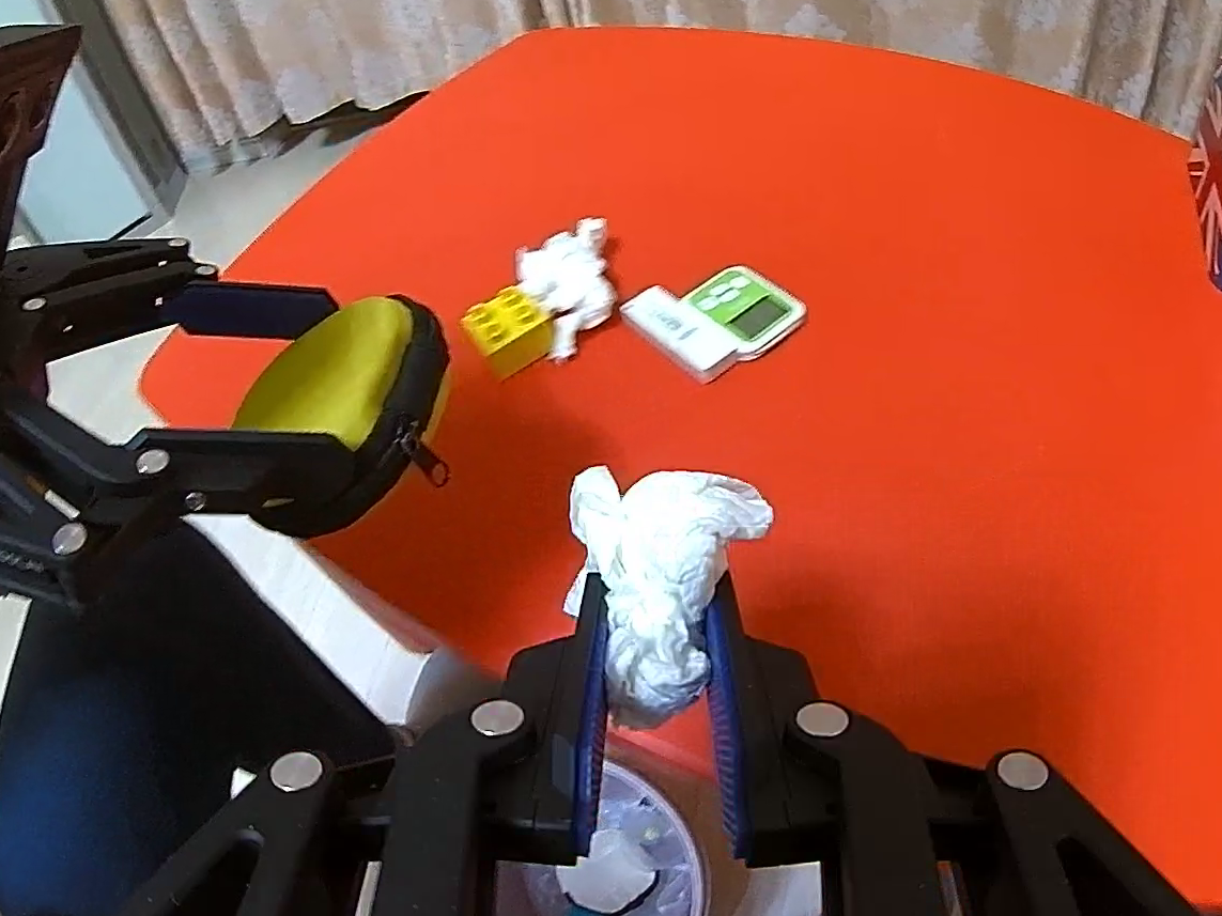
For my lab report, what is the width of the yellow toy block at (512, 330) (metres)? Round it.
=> 0.03 metres
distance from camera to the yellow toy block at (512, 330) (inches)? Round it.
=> 11 inches
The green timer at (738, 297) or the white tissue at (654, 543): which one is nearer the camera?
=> the white tissue
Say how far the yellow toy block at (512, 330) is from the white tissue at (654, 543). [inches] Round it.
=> 8 inches
